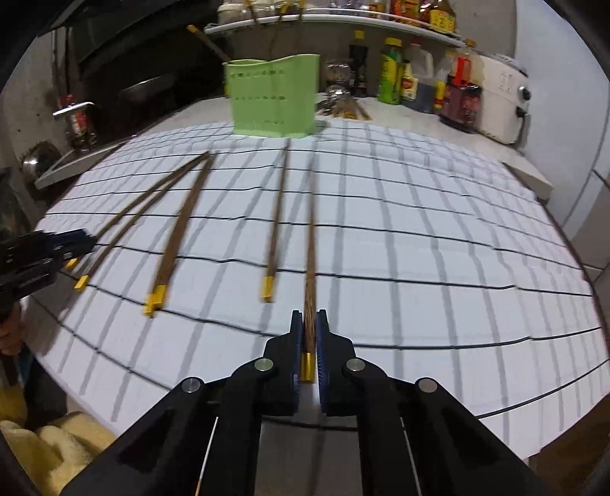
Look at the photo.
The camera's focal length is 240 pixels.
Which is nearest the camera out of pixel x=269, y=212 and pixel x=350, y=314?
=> Pixel x=350, y=314 sits closer.
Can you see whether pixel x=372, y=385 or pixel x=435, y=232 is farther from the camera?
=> Pixel x=435, y=232 is further.
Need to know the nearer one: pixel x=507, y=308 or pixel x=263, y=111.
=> Pixel x=507, y=308 is closer.
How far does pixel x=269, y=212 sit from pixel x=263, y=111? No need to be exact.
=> It's about 22 cm.
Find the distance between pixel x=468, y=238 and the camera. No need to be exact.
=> Roughly 18 cm.
